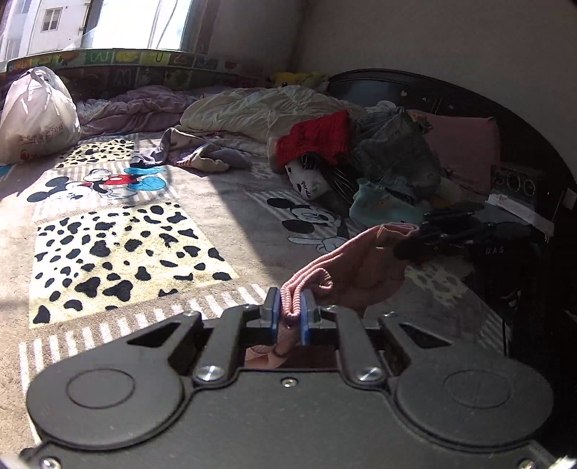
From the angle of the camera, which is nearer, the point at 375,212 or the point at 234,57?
the point at 375,212

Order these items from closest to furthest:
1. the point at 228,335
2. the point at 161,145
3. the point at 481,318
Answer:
the point at 228,335 → the point at 481,318 → the point at 161,145

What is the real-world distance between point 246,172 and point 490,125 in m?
1.062

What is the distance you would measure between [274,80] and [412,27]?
103.4cm

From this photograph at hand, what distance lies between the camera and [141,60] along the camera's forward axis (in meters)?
1.133

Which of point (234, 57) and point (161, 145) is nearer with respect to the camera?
point (161, 145)

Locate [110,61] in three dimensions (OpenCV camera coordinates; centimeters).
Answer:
(-99.8, -95.0, 101.3)

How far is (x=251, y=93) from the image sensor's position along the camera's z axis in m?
1.131

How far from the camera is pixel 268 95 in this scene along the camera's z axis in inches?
42.59

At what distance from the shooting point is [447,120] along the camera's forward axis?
3.301ft

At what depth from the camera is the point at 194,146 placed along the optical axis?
2.730 ft

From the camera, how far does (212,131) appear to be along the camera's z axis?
1034 millimetres

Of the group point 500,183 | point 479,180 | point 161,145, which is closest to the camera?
point 500,183

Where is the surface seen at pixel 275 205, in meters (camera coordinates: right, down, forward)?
(-0.034, -0.062, 0.630)

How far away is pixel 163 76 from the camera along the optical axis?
1.295 m

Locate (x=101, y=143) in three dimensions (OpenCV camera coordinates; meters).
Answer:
(-0.707, -0.333, 0.782)

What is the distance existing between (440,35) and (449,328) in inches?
59.51

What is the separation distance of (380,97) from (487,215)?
136.5 cm

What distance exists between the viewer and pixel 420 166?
0.653 metres

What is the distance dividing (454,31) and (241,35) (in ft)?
4.466

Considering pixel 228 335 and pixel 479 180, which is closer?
pixel 228 335

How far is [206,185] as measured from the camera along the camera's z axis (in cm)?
64.3

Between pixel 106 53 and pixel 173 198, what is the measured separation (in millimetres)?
1253
